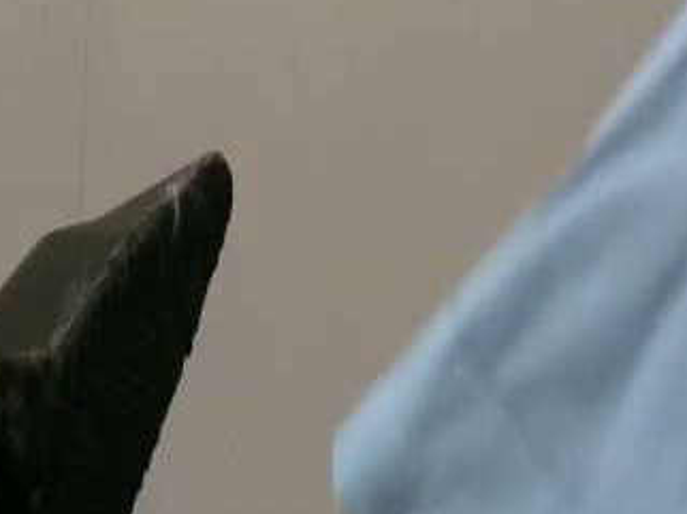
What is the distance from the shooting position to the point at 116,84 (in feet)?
2.079

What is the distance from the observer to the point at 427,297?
568mm

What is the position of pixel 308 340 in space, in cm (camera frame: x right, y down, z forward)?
(-2.7, 5.3, 61.3)

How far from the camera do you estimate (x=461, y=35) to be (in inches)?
20.83

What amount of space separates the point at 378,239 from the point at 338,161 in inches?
2.34

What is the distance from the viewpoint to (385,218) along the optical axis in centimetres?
57.3

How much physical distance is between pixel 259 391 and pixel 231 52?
0.728 ft

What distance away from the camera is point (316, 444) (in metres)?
0.623

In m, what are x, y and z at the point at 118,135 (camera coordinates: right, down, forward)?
(-0.194, -0.081, 0.641)

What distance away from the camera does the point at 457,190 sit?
548mm

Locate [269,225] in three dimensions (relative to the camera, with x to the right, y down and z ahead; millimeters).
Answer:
(-60, -21, 610)

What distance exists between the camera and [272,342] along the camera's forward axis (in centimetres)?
62.6

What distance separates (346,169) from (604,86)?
0.214 meters

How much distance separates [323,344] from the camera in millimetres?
609

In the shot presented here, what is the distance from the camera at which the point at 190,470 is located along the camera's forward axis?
0.673 m

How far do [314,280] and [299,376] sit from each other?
0.066 m
